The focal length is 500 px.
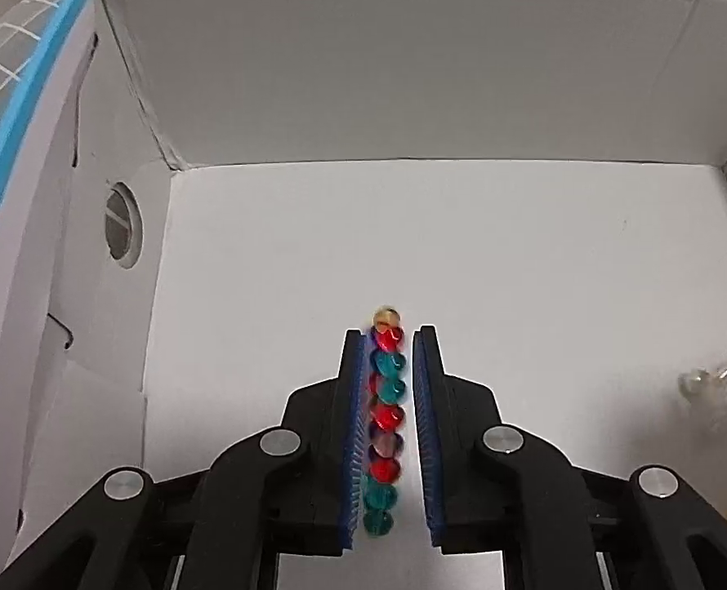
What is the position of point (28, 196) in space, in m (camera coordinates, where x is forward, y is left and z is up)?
(0.107, 0.087, 0.022)

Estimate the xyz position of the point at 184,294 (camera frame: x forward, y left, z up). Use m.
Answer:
(0.208, 0.077, -0.001)

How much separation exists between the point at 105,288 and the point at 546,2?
0.192 meters

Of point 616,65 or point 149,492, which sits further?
point 616,65

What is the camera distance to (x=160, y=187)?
215mm

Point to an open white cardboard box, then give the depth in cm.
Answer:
(455, 77), 18.9 cm

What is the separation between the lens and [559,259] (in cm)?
22.1

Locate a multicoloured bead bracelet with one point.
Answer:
[385, 419]

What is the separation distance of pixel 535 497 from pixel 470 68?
0.170 meters

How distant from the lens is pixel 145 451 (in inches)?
7.15

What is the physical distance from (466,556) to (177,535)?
0.137m

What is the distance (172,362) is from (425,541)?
0.398 ft

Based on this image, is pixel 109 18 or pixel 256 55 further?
pixel 256 55

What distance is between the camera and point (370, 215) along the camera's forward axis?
226mm

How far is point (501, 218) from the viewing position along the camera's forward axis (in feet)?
0.747

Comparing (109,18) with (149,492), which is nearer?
(149,492)

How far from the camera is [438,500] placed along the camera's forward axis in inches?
2.86

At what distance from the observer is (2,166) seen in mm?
97

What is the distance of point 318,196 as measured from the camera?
0.229 metres
